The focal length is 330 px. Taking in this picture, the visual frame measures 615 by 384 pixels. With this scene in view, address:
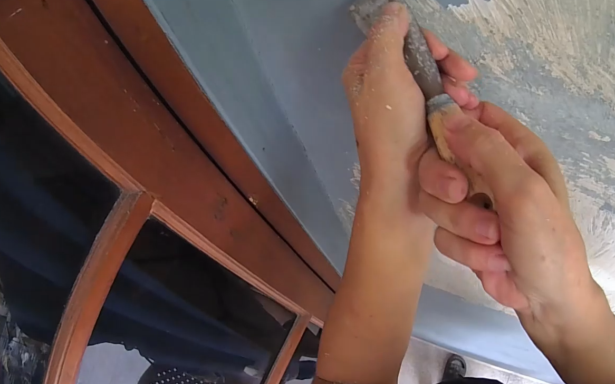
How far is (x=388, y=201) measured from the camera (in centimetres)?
17.7

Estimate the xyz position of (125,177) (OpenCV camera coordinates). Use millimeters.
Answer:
(-142, -17, 224)

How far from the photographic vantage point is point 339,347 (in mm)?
235

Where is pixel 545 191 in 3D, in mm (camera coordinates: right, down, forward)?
(93, -4, 104)

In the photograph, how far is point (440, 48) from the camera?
0.507ft

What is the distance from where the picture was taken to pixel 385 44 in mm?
154

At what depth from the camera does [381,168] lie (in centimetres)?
17.1

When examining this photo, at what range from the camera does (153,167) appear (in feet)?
0.79

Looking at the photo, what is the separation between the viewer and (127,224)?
0.23 meters

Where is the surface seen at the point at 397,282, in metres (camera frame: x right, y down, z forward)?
(0.060, 0.060, 0.204)

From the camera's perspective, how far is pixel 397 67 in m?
0.15

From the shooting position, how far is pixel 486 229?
0.414 feet
